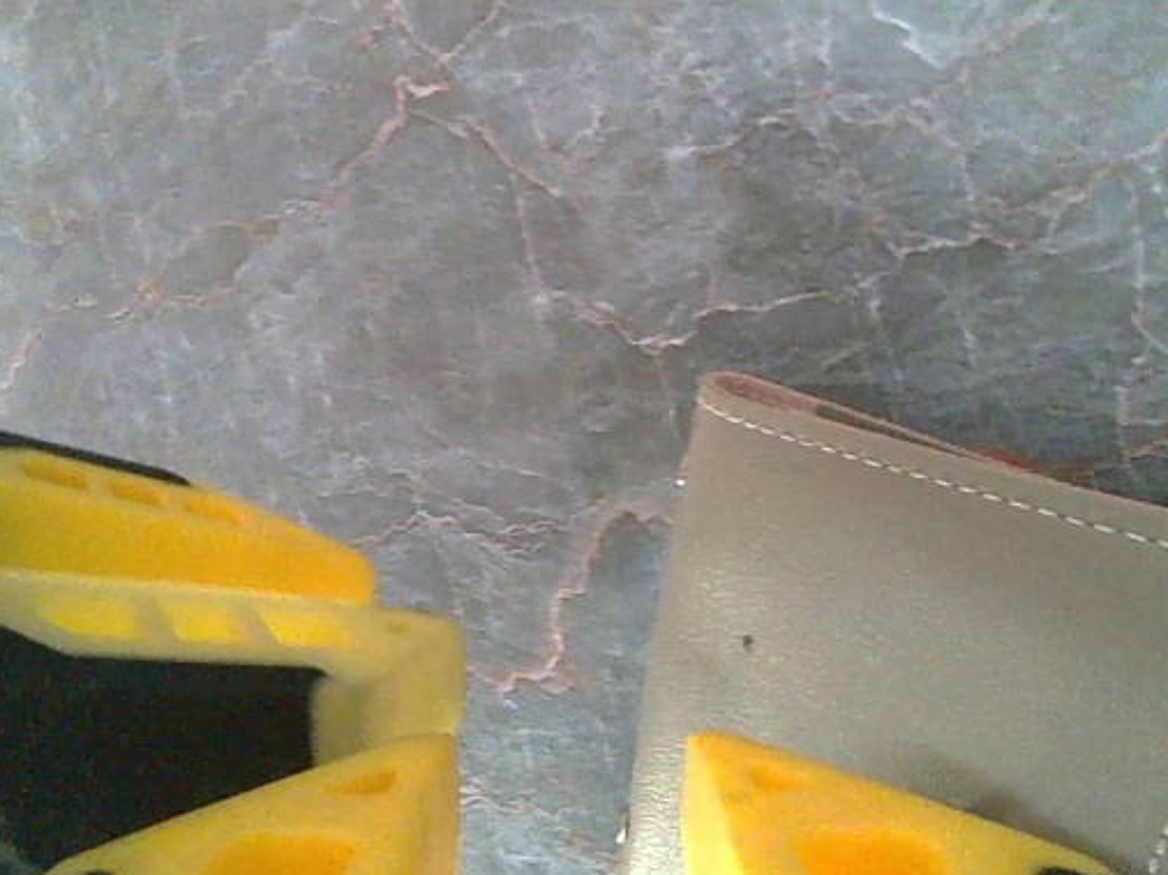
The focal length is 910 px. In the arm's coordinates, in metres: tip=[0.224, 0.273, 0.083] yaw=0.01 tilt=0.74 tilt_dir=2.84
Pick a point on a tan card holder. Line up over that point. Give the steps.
Tan card holder: pixel (1007, 642)
Going straight down, the gripper lands at: (796, 614)
Gap right in the picture ~ 0.028 m
Gap up in the picture ~ 0.005 m (measured parallel to the ground, though from here the point appears below the landing spot)
Picture right, in the arm's axes = (cos(yaw), sin(yaw)) = (cos(0.01), sin(0.01)) = (1.000, 0.010)
Picture up, in the arm's axes = (-sin(yaw), cos(yaw)) = (-0.010, 1.000)
Move = gap right * picture right + gap up * picture up = 0.028 * (1.000, 0.010) + 0.005 * (-0.010, 1.000) = (0.028, 0.005) m
New position = tip + move = (0.224, 0.273) + (0.028, 0.005) = (0.252, 0.278) m
Length of the move = sqrt(0.028**2 + 0.005**2) = 0.028 m
Lined up before moving (within 0.02 m)? 0.028 >= 0.02, so no
